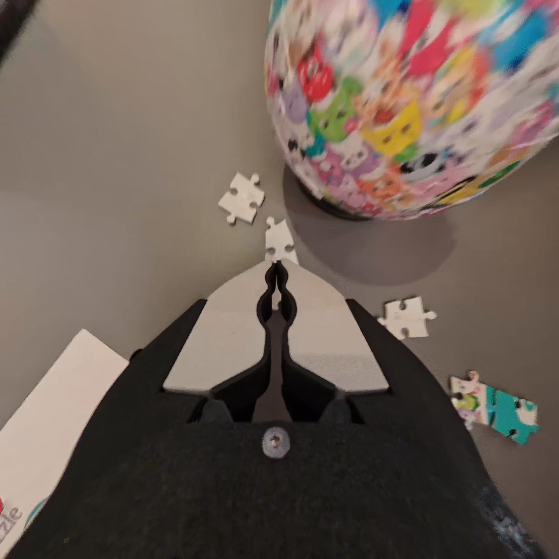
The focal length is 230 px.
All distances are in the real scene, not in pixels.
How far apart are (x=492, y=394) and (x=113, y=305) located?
10.38 inches

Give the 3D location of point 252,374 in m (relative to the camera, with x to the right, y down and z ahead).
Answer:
(-0.008, 0.027, 0.067)

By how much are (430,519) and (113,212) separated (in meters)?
0.211

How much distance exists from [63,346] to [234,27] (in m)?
0.270

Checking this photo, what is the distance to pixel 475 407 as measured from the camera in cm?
15.6

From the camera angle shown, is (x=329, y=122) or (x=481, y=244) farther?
(x=481, y=244)

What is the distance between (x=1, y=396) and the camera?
151mm

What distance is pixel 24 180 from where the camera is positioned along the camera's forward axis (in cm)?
16.7

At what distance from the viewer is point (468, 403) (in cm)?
15.6

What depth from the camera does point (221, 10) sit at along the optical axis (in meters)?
0.189

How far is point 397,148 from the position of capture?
7.7 cm

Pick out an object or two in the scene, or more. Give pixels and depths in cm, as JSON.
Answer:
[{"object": "ball", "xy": [423, 105], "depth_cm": 6.7}, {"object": "white sheet", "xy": [51, 408], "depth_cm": 15.2}]

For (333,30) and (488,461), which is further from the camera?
(488,461)

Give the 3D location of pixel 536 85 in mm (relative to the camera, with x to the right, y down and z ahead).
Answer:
(69, -52, 63)

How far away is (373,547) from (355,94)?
0.345ft

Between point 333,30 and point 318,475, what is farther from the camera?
point 333,30

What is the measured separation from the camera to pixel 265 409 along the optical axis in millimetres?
156

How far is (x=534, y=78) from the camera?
0.201 ft
